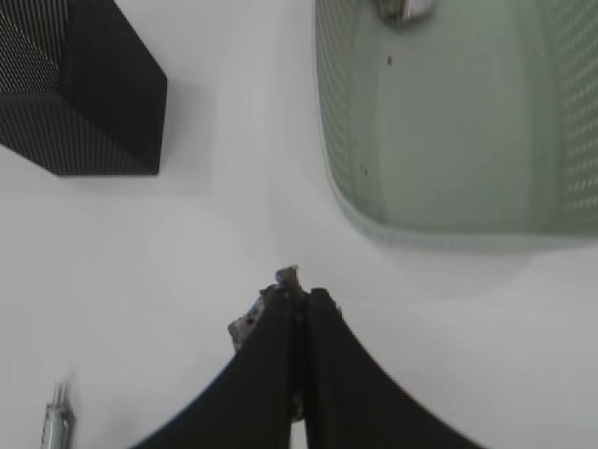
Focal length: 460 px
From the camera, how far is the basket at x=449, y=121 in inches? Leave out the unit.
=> 11.4
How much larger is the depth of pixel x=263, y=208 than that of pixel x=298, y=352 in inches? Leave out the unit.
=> 7.2
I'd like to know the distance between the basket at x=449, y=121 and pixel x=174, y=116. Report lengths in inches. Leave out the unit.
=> 7.2
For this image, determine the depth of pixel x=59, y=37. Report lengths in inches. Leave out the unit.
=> 10.9
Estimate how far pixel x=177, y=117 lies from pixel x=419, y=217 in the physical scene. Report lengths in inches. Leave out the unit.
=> 6.8
